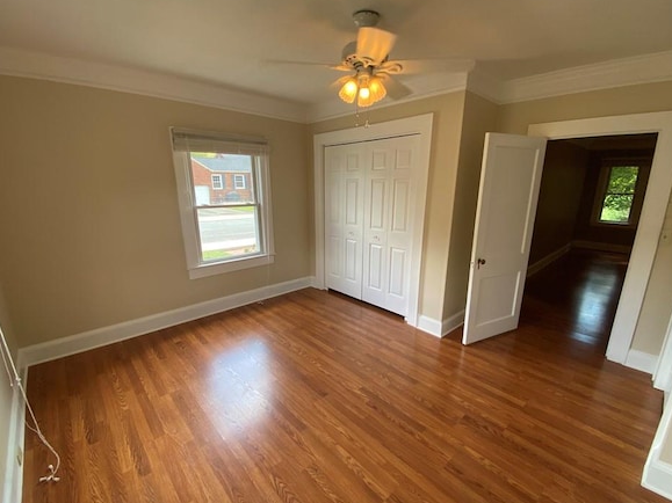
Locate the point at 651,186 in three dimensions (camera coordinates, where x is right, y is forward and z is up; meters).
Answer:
(2.35, 2.31, 0.48)

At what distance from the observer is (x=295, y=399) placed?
7.01 feet

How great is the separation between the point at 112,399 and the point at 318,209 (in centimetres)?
286

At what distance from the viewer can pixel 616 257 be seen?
627cm

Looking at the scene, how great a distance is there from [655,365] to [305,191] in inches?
149

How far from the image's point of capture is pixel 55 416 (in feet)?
6.33

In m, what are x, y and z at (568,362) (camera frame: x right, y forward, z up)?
(1.98, 2.59, -0.95)

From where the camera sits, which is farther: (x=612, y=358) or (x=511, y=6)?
(x=612, y=358)

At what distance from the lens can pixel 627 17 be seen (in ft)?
5.59

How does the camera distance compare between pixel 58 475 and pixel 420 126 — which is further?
pixel 420 126

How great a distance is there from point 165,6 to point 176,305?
8.39 feet

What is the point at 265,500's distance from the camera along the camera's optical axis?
4.76 feet

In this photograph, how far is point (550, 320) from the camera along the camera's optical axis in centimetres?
339

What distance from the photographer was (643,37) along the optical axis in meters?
1.93

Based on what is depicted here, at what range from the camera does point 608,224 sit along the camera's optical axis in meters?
6.87

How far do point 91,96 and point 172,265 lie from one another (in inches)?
61.3

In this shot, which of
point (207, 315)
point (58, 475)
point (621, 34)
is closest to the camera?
point (58, 475)

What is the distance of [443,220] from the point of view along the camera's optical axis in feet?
9.35

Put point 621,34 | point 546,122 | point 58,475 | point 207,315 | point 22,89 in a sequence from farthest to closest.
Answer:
1. point 207,315
2. point 546,122
3. point 22,89
4. point 621,34
5. point 58,475

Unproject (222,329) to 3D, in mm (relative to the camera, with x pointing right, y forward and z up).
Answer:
(-1178, 3119, -815)

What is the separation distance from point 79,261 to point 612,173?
31.0ft

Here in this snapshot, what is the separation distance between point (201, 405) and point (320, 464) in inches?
37.5

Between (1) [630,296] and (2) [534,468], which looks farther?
(1) [630,296]
